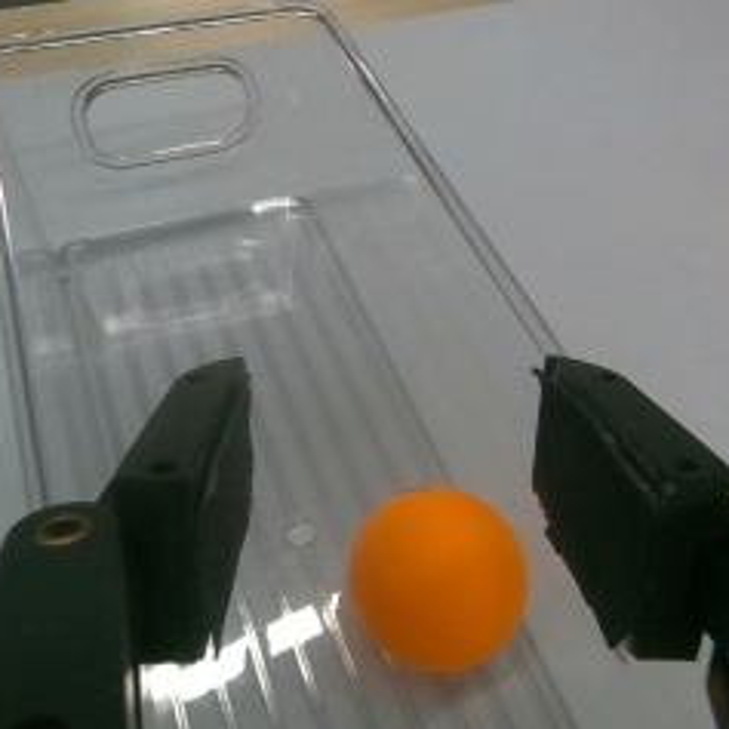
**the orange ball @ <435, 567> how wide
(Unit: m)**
0.040 m

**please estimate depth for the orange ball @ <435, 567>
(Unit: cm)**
14.2 cm

